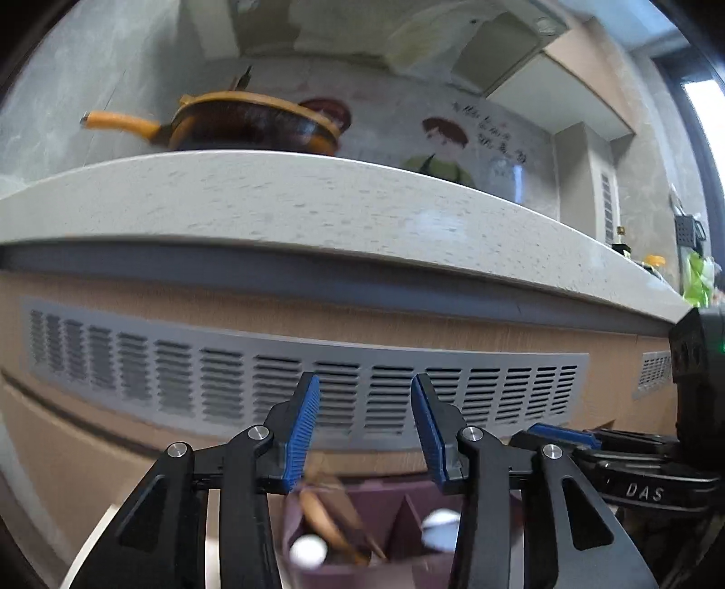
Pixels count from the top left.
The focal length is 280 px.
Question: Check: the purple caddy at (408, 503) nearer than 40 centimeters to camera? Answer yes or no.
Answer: Yes.

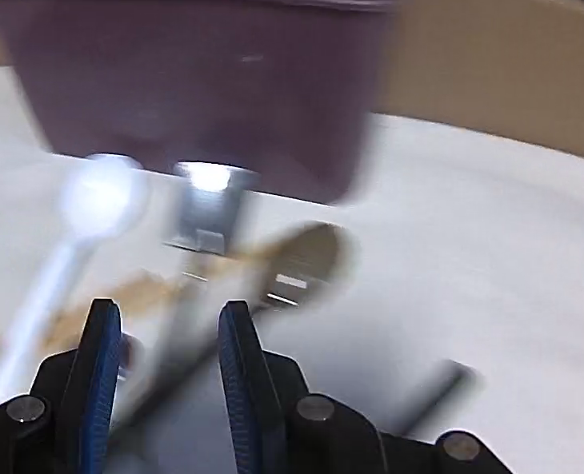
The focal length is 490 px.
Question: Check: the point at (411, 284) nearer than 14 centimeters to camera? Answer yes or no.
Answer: No.

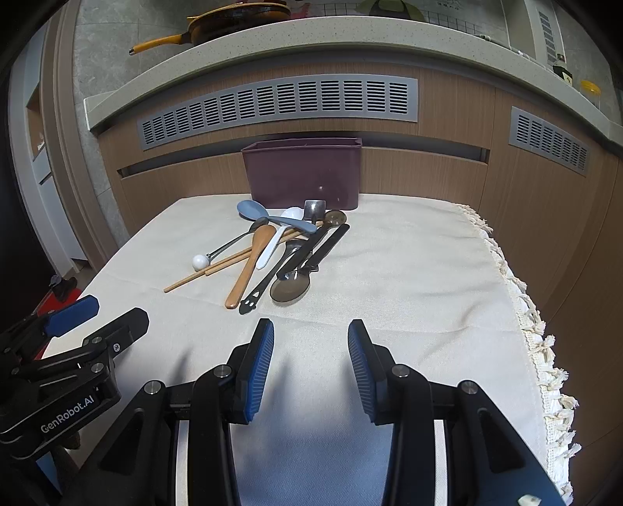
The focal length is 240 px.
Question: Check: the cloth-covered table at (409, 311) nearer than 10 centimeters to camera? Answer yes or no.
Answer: No.

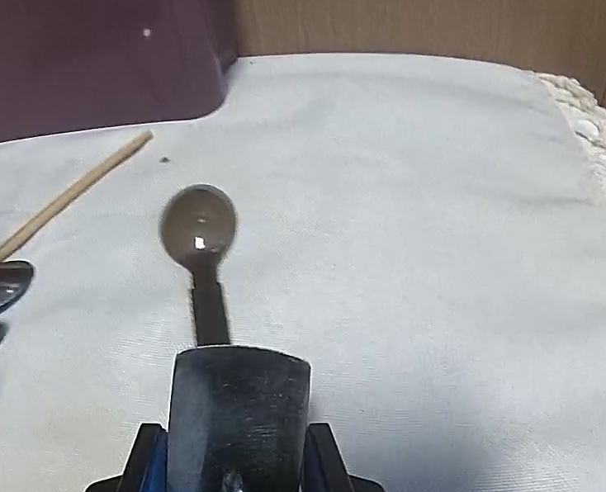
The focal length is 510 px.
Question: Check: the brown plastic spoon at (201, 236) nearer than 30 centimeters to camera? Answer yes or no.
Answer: Yes.

